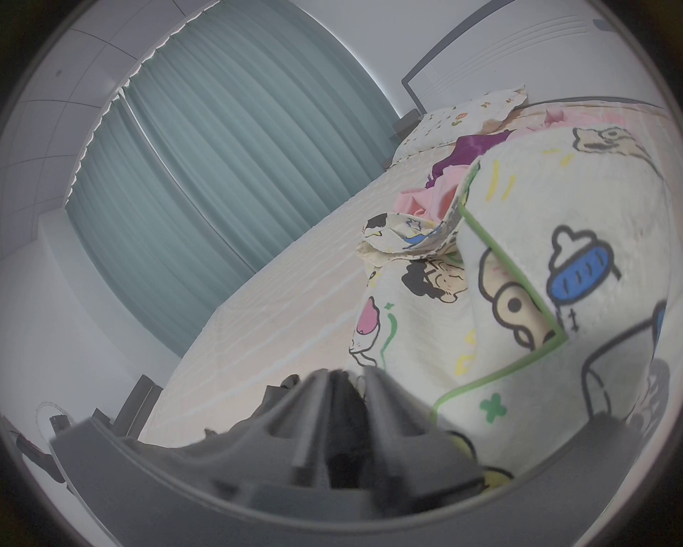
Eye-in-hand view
Prompt: Which one is closer up, pixel (306, 195) or pixel (395, 284)?
Response: Pixel (395, 284)

Prompt: Would you say pixel (441, 250) is behind pixel (261, 250), depth-wise, from the camera's view?
Response: Nope

Prompt: Give the depth of pixel (343, 268) relative to the camera.
Response: Approximately 326 millimeters

Prompt: Need the closer of pixel (316, 280) and pixel (406, 297) to the camera.
Response: Pixel (406, 297)

